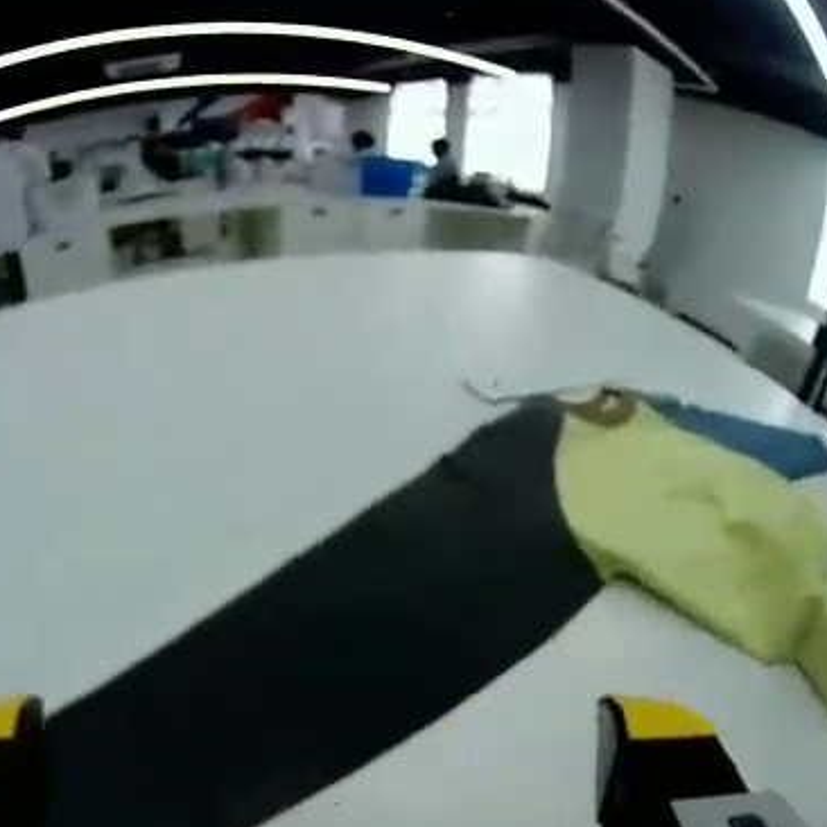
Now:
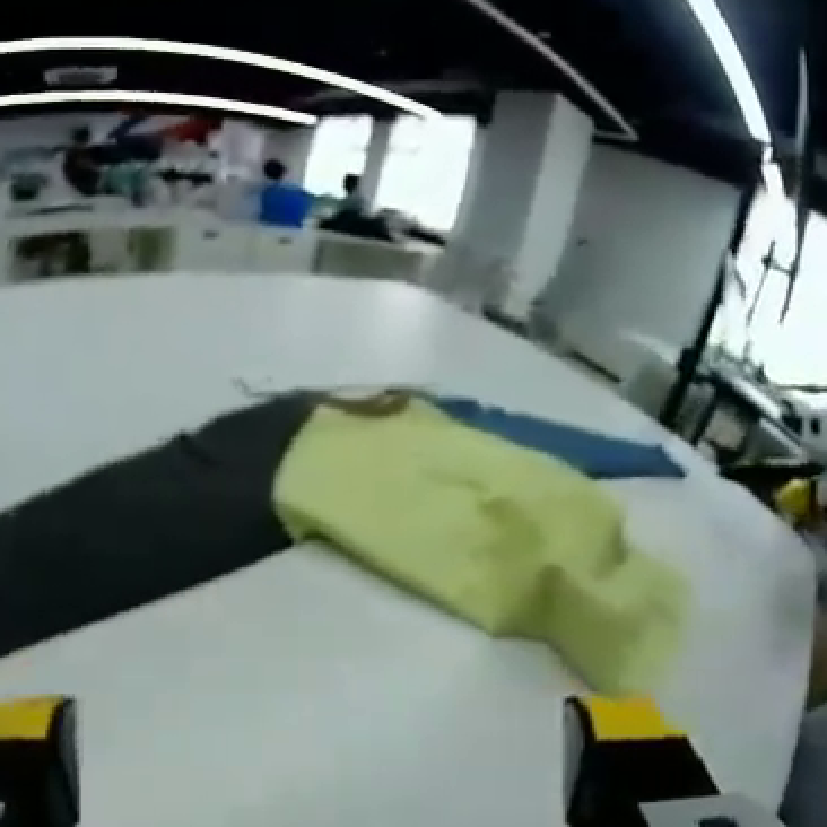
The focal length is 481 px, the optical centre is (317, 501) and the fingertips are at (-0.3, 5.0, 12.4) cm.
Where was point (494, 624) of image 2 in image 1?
[765, 652]
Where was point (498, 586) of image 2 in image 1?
[764, 615]
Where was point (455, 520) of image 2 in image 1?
[714, 544]
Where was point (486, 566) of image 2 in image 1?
[750, 594]
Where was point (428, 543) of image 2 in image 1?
[704, 572]
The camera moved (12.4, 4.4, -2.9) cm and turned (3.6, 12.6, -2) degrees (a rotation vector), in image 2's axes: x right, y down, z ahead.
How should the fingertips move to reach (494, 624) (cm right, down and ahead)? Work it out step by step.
In image 1: (765, 652)
Lens distortion: too large to triangulate
Depth by eye ~ 26.6 cm
Right of the camera ~ 10.5 cm
Down from the camera ~ 7.3 cm
From the fingertips = (right, down, depth) - fingertips = (10.5, 7.3, 26.6) - (-0.3, 5.0, 12.4) = (10.8, 2.3, 14.2) cm
Between the fingers? no
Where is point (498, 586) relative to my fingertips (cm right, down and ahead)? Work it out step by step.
In image 1: (764, 615)
Lens distortion: too large to triangulate
Depth by eye ~ 28.2 cm
Right of the camera ~ 11.3 cm
Down from the camera ~ 5.3 cm
From the fingertips = (right, down, depth) - fingertips = (11.3, 5.3, 28.2) - (-0.3, 5.0, 12.4) = (11.6, 0.3, 15.8) cm
Between the fingers? no
